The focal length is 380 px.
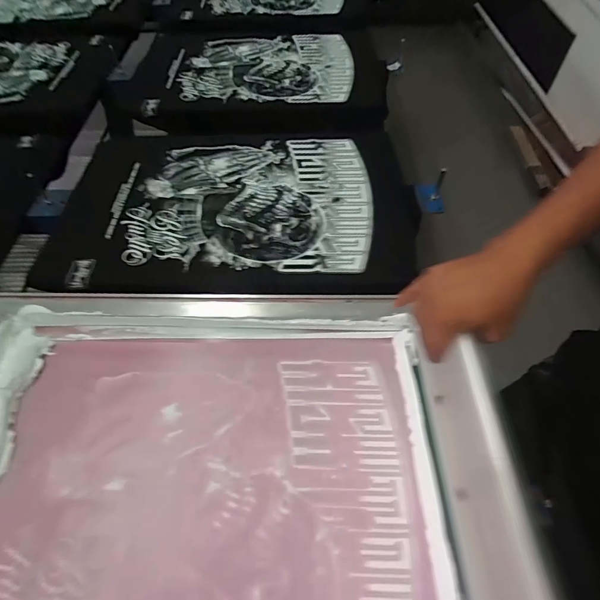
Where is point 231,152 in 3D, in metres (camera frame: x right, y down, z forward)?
(-0.140, -0.304, 0.782)

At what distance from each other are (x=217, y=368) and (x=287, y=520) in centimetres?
20.4

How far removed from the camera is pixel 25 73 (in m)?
1.011

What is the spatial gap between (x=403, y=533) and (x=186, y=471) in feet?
0.823

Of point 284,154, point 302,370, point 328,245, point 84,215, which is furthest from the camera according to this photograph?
point 284,154

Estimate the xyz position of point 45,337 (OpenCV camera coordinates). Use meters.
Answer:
(-0.363, 0.053, 0.542)

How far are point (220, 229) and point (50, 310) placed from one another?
0.286 meters

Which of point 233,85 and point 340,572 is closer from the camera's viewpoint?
point 340,572

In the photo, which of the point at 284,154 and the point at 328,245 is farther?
the point at 284,154

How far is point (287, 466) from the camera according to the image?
0.447 m

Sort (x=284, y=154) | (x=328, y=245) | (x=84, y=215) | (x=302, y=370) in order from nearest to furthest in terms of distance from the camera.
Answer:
1. (x=302, y=370)
2. (x=328, y=245)
3. (x=84, y=215)
4. (x=284, y=154)

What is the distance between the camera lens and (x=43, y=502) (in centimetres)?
42.8

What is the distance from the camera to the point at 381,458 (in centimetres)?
44.9

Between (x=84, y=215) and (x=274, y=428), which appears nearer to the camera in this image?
(x=274, y=428)

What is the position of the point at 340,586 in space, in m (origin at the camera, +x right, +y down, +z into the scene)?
(0.040, 0.288, 0.382)

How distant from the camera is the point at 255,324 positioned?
1.781 ft

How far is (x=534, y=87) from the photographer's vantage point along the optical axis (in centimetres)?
223.1

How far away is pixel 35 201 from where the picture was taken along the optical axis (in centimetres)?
73.3

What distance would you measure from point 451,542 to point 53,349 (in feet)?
1.808

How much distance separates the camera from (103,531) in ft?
1.344

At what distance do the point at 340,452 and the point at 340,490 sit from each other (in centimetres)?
4.1

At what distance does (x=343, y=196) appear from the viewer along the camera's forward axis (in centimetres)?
70.2

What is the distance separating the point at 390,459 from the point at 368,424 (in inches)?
1.85
